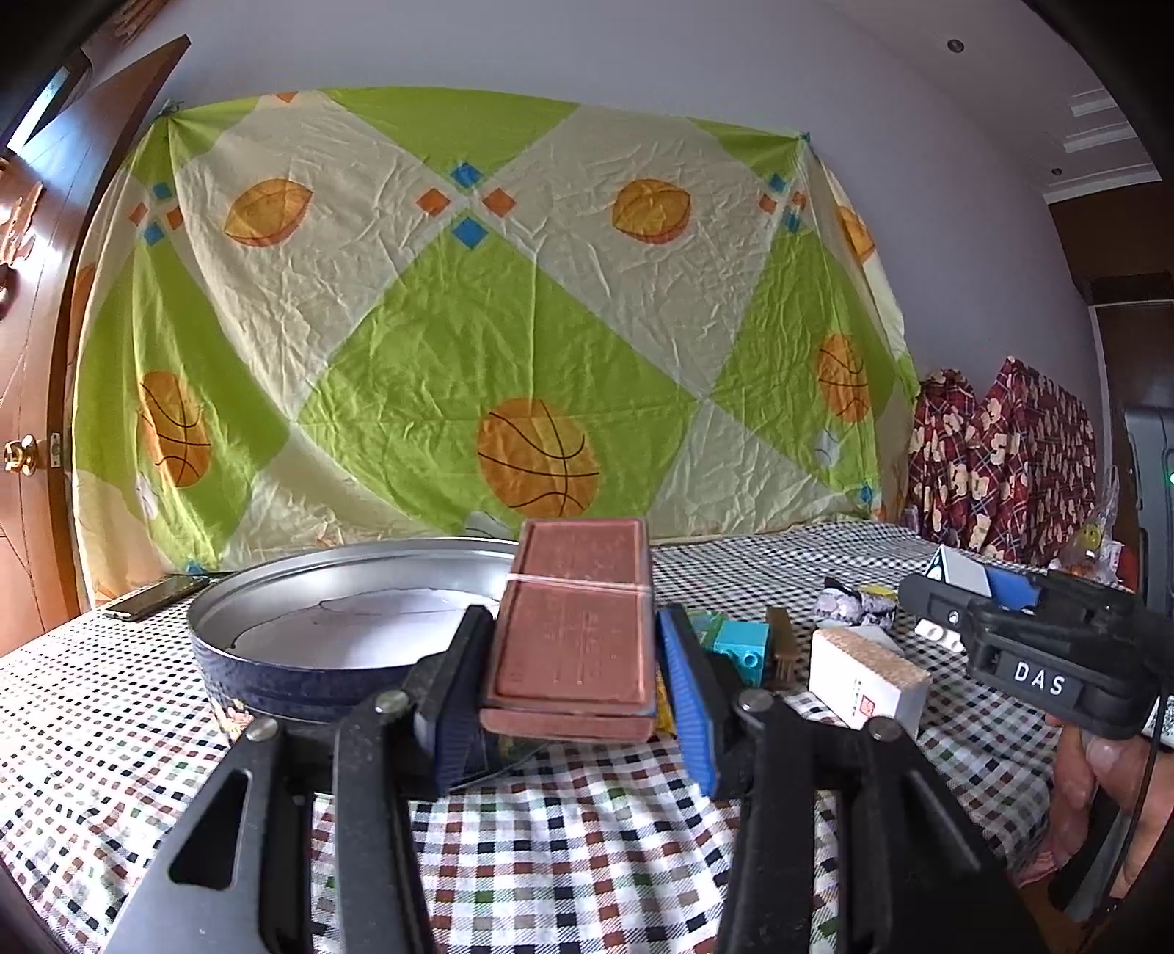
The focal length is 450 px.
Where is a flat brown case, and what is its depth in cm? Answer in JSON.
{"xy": [573, 624], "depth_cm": 11.5}
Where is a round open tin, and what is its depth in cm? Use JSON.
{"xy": [329, 624], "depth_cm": 33.6}
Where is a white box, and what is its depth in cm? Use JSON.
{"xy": [866, 676], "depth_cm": 17.5}
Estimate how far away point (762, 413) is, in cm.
64.1
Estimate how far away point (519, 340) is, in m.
0.539
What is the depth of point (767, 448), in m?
0.649
